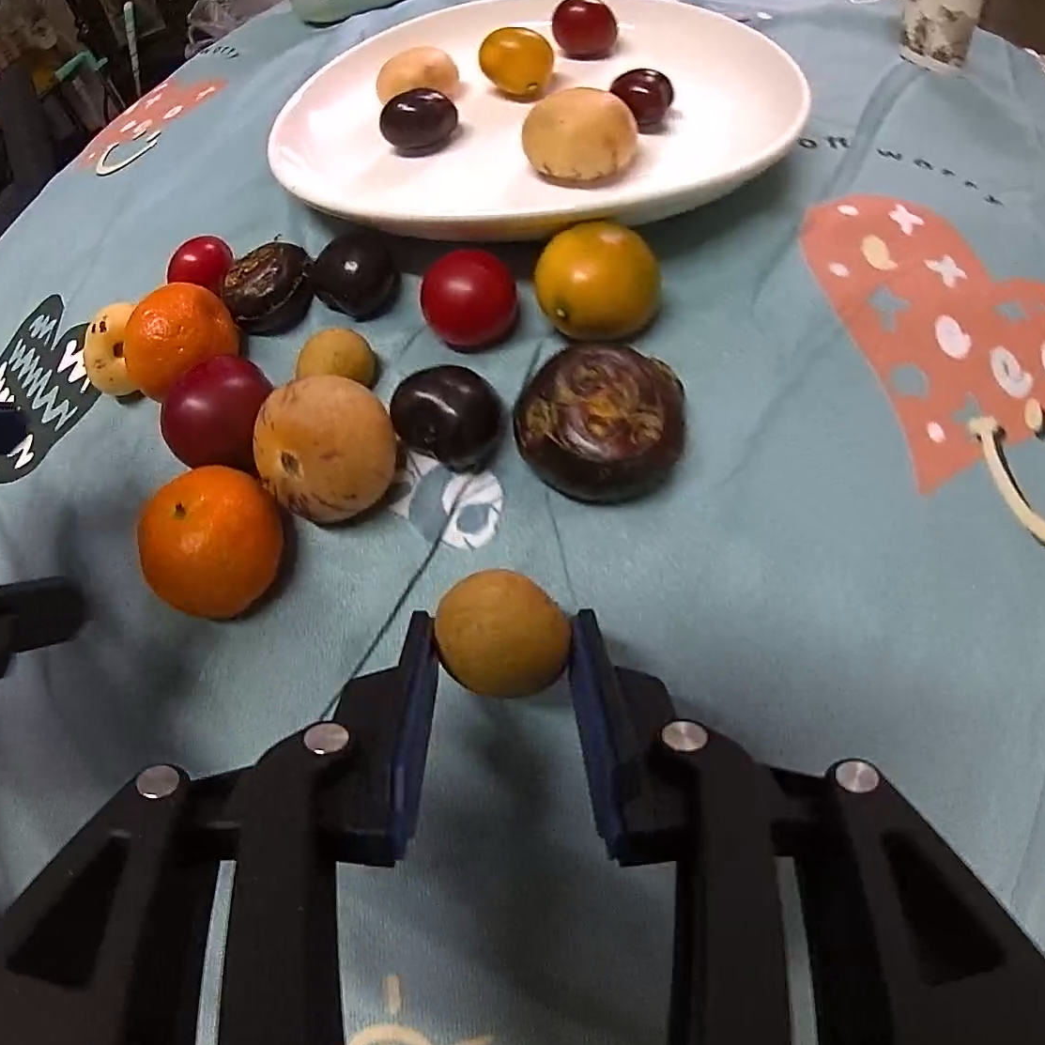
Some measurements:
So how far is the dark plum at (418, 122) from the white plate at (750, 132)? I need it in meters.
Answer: 0.145 meters
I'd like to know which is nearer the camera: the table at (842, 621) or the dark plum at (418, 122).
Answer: the table
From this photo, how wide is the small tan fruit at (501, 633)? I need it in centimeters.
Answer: 2.7 centimeters
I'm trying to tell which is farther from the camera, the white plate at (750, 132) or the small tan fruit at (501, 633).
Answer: the white plate
